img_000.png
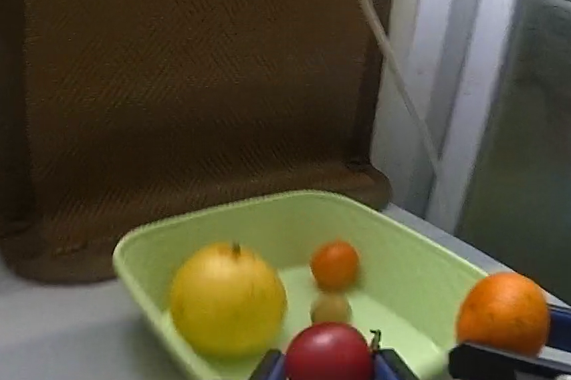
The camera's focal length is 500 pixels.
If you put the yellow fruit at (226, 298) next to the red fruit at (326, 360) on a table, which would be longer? yellow fruit
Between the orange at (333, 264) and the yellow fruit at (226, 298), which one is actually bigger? yellow fruit
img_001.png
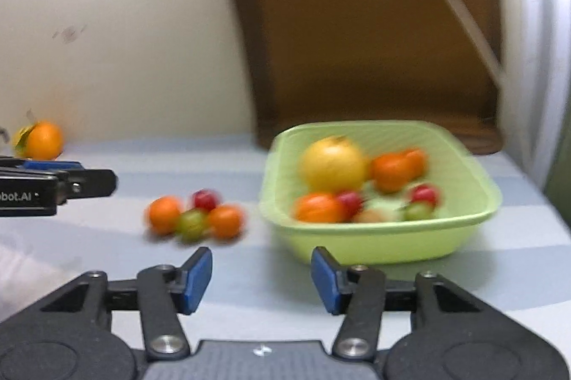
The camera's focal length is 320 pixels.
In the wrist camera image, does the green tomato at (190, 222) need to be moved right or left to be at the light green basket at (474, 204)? right
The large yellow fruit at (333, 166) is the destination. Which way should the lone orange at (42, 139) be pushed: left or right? right
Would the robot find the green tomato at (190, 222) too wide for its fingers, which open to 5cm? nope
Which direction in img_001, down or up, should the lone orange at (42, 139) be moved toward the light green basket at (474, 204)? down
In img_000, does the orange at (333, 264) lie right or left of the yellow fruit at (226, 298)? right
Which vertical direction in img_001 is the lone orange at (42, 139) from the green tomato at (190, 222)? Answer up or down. up
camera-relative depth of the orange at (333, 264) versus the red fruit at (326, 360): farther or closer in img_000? farther
